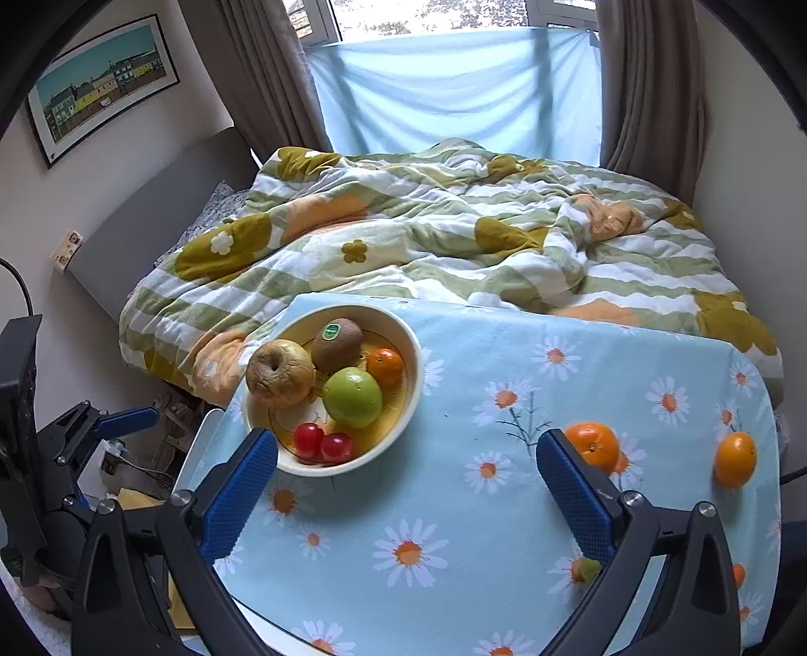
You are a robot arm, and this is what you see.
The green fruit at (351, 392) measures 55 mm across.
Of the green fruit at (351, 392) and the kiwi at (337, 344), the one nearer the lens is the green fruit.
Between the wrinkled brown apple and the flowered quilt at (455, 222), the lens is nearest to the wrinkled brown apple.
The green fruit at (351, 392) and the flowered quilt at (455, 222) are 585 mm apart.
